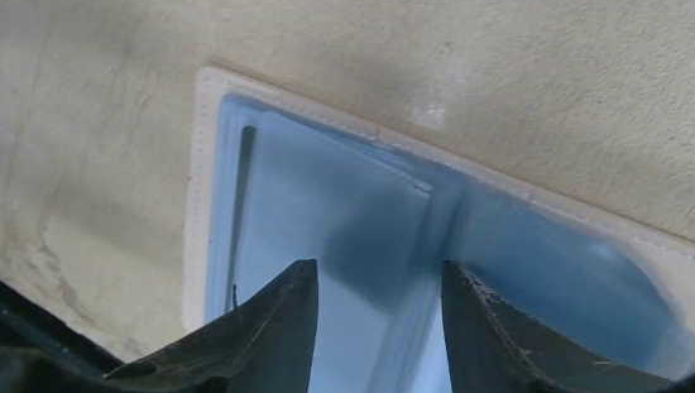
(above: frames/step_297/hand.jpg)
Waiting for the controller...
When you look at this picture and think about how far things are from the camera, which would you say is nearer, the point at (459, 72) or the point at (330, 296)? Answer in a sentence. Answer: The closer one is the point at (459, 72).
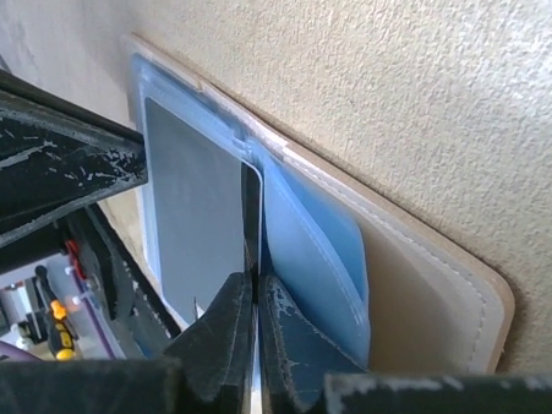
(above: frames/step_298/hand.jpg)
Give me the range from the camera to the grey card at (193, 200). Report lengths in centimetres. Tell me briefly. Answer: Close to 16.8 cm.
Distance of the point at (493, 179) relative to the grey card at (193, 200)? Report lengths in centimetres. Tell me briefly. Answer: Looks like 10.5 cm.
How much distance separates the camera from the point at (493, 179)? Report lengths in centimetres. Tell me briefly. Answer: 8.0 cm, roughly.
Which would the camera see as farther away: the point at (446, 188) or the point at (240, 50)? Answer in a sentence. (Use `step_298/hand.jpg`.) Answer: The point at (240, 50) is deeper.
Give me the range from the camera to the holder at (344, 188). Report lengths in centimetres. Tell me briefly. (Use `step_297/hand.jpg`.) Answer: Approximately 14.9 cm.
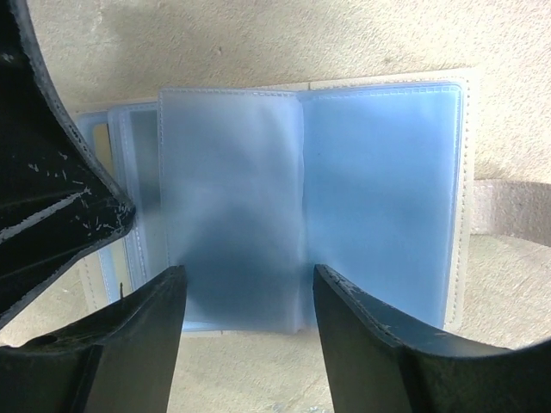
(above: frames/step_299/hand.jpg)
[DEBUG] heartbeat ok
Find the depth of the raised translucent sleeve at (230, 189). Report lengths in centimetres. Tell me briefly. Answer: 13.8 cm or so.
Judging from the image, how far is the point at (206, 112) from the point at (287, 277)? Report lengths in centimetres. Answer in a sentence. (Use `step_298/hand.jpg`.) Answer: It comes to 5.0 cm.
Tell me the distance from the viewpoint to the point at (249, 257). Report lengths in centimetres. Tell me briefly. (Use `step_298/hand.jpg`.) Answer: Estimated at 14.7 cm.
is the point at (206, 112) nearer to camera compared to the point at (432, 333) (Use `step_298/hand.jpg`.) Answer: Nope.
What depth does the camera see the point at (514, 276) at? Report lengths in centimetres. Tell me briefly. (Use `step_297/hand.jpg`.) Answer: Around 14.0 cm.
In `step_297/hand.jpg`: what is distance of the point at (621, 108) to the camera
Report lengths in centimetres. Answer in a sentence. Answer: I'd say 11.8 cm.
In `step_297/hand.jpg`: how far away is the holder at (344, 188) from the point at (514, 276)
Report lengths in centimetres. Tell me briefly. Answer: 5.0 cm or so.
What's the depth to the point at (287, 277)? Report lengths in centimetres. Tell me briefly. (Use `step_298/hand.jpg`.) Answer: Depth: 13.6 cm.
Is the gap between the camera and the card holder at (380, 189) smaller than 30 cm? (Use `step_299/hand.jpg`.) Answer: Yep.
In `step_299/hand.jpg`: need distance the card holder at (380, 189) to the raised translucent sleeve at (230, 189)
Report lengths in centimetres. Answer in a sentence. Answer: That's roughly 5.6 cm.
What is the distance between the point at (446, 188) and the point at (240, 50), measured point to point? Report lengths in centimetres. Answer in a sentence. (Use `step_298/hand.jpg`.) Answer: They're about 6.4 cm apart.
